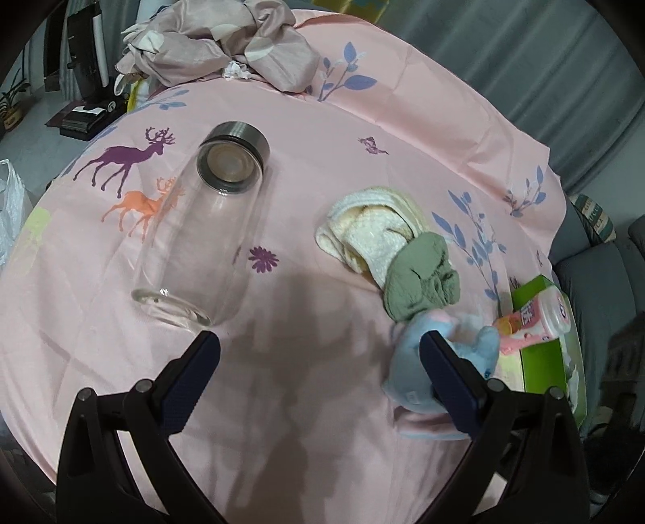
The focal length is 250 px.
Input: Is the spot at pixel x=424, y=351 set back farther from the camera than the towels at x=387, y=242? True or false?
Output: False
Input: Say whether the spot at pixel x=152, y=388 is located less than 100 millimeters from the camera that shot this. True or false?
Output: True
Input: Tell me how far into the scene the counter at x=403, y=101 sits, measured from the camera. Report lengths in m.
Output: 0.421 meters
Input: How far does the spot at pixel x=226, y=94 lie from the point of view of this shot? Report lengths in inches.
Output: 11.7 inches
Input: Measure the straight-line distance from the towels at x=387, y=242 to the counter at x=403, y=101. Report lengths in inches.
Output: 16.2 inches
